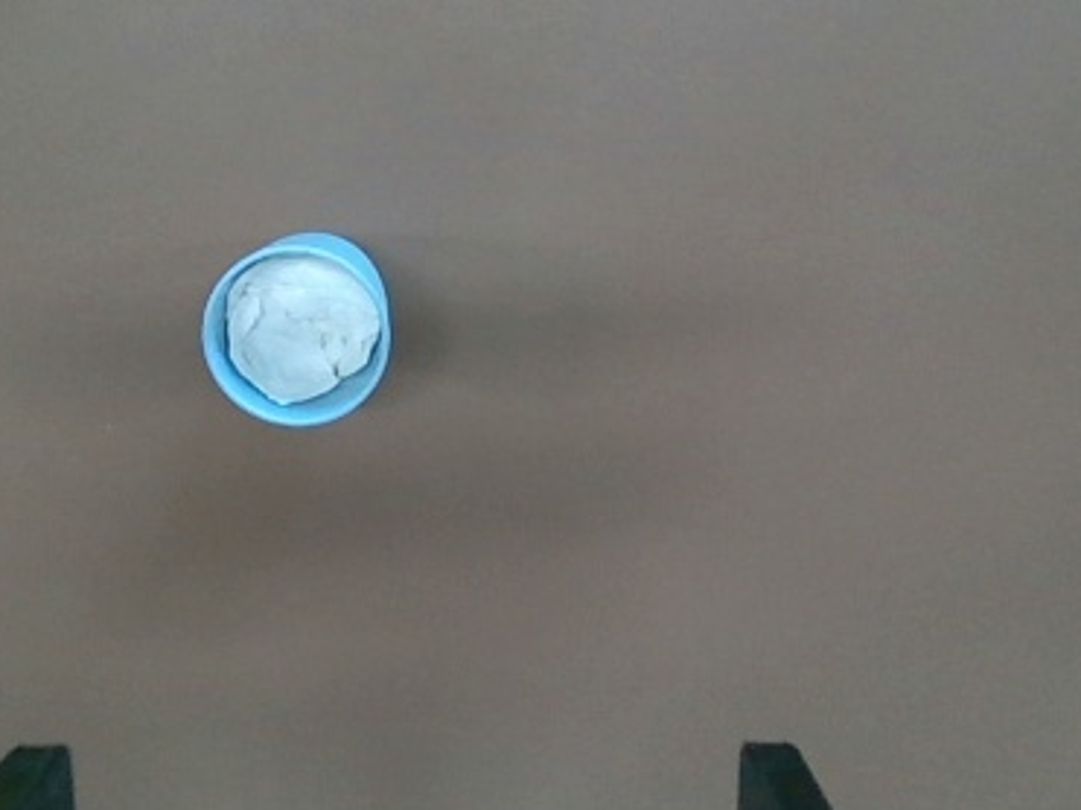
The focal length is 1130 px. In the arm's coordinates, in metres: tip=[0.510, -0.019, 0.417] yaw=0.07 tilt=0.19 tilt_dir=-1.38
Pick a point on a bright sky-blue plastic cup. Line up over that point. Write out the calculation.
Bright sky-blue plastic cup: at (307, 243)
Where the gripper would land: (439, 234)
Offset right in the picture ≈ -0.057 m
Offset up in the picture ≈ 0.010 m
Picture right, in the arm's axes = (cos(yaw), sin(yaw)) = (cos(0.07), sin(0.07)) = (0.998, 0.070)
Picture up, in the arm's axes = (-sin(yaw), cos(yaw)) = (-0.070, 0.998)
Move = offset right × picture right + offset up × picture up = -0.057 × (0.998, 0.070) + 0.010 × (-0.070, 0.998) = (-0.058, 0.006) m
Target = tip + move = (0.510, -0.019) + (-0.058, 0.006) = (0.452, -0.013) m
Length of the move = √((-0.058)² + 0.006²) = 0.058 m
Lined up before the move (within 0.02 m)? 0.058 ≥ 0.02, so no
